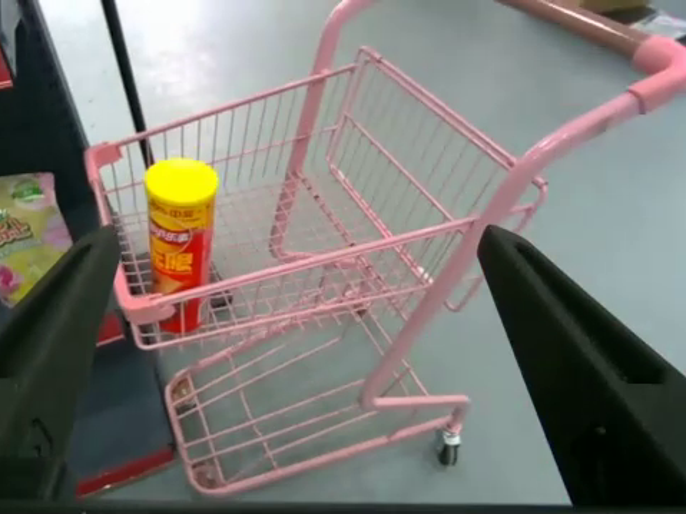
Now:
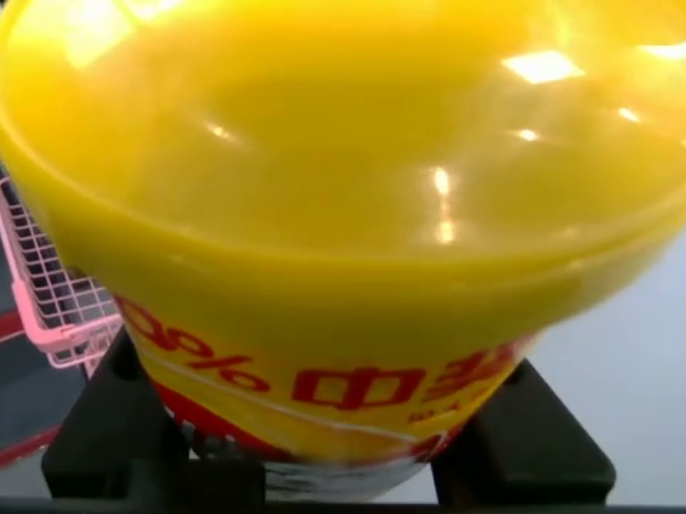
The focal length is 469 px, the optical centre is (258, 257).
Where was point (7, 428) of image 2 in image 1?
[88, 459]
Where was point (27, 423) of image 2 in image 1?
[107, 455]
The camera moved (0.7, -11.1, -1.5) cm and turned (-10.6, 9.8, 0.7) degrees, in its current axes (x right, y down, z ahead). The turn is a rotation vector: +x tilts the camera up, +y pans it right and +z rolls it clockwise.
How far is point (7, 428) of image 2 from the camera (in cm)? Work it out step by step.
In image 1: (88, 459)
Lens distortion: small
Without the rotation = (88, 459) rotated by (10.6, -9.8, -0.7) degrees = (7, 376)
Shift in y = 376 - 428 = -52 px
Pixels from centre = 376 - 257 = 119 px
Depth = (focal length × move down - pixels from centre × move ahead) / shift = (469 × (-11.1) - 119 × (-1.5)) / (-52) = (-5205.9 - (-178.5)) / (-52) = -5027.4 / (-52) = 96.7 cm
